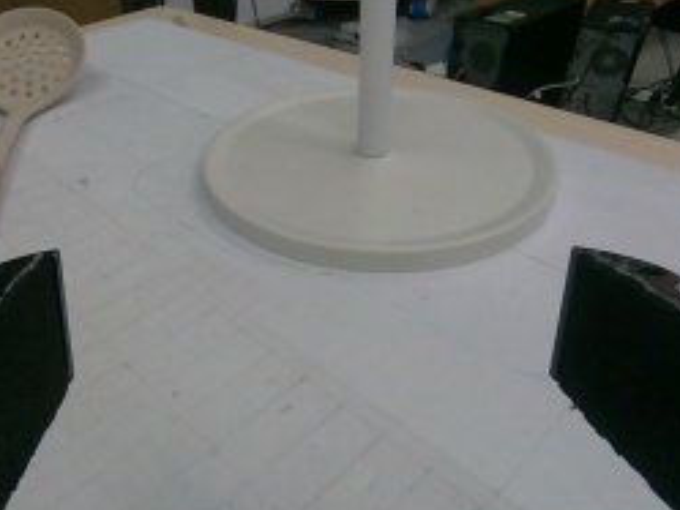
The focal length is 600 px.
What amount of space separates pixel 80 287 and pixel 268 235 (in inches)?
3.82

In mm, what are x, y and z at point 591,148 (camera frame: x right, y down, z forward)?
(153, -66, 394)

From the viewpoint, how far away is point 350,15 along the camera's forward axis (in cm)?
301.5

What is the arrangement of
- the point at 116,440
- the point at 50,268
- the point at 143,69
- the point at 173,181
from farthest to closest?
the point at 143,69
the point at 173,181
the point at 116,440
the point at 50,268

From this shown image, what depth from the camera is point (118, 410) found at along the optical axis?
217 millimetres

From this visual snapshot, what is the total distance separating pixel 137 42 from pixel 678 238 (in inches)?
19.95

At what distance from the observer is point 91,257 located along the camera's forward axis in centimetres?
29.5

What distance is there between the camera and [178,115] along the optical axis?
17.46 inches

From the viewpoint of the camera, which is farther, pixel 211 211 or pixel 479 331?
pixel 211 211

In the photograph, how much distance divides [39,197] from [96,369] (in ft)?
0.53

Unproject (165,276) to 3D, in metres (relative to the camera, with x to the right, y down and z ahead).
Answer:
(-0.086, 0.011, 0.284)

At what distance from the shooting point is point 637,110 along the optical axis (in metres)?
1.95

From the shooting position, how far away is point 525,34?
1.62m

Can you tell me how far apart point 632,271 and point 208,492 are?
153 mm

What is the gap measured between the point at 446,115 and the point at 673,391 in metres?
0.35

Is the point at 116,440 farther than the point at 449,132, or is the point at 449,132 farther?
the point at 449,132

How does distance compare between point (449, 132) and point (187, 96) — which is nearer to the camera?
point (449, 132)

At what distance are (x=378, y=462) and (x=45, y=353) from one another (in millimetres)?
147

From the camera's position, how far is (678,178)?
14.37 inches

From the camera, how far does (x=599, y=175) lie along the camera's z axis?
367mm

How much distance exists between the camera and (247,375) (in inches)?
9.25

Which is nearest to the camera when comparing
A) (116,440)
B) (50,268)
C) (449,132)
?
(50,268)

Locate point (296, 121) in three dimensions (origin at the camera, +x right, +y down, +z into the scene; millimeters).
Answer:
(-31, -91, 406)
